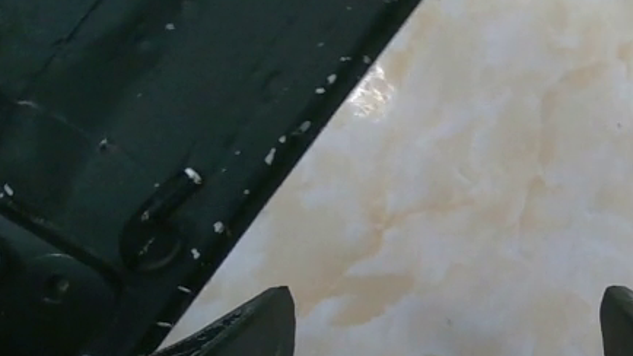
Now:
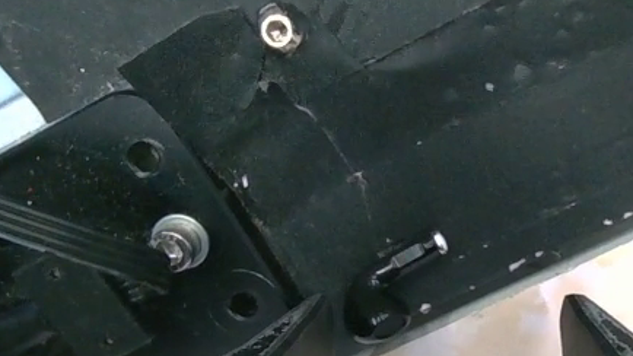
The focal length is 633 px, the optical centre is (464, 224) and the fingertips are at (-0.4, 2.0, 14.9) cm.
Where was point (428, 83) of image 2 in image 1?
[119, 42]
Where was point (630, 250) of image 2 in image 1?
[351, 105]
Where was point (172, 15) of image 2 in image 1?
out of view
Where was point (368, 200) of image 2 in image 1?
[123, 159]
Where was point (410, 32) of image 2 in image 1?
[81, 7]
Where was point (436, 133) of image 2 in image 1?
[148, 80]
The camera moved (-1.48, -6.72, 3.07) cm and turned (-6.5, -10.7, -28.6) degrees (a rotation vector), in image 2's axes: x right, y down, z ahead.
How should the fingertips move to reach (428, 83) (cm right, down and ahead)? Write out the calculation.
Match in image 1: (119, 42)
Lens distortion: small
Corrected for the turn = (119, 42) rotated by (6.5, 10.7, 28.6) degrees = (382, -136)
Parallax in y = -136 - 83 = -219 px
Pixels from centre = -136 - 224 = -360 px
Depth = (focal length * move down - pixels from centre * move ahead) / parallax = (633 * (-6.72) - (-360) * 3.07) / (-219) = (-4253.76 - (-1105.2)) / (-219) = -3148.56 / (-219) = 14.4 cm
Right of the camera = (x - centre x) * depth / focal length = (428 - 464) * 14.4 / 633 = -0.8 cm
Down from the camera = (y - centre y) * depth / focal length = (83 - 224) * 14.4 / 633 = -3.2 cm
From the fingertips = (right, down, depth) - fingertips = (-0.8, -3.2, 14.4) - (-0.4, 2.0, 14.9) = (-0.4, -5.2, -0.5) cm
If I closed now, would that point be between the fingertips? no
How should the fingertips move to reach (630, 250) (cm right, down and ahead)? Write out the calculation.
Match in image 1: (351, 105)
Lens distortion: small
Corrected for the turn = (351, 105) rotated by (6.5, 10.7, 28.6) degrees = (554, 21)
Parallax in y = 21 - 250 = -229 px
Pixels from centre = 21 - 224 = -203 px
Depth = (focal length * move down - pixels from centre * move ahead) / parallax = (633 * (-6.72) - (-203) * 3.07) / (-229) = (-4253.76 - (-623.21)) / (-229) = -3630.55 / (-229) = 15.9 cm
Right of the camera = (x - centre x) * depth / focal length = (630 - 464) * 15.9 / 633 = 4.2 cm
Down from the camera = (y - centre y) * depth / focal length = (250 - 224) * 15.9 / 633 = 0.7 cm
From the fingertips = (right, down, depth) - fingertips = (4.2, 0.7, 15.9) - (-0.4, 2.0, 14.9) = (4.6, -1.3, 1.0) cm
If I closed now, would that point be between the fingertips? no
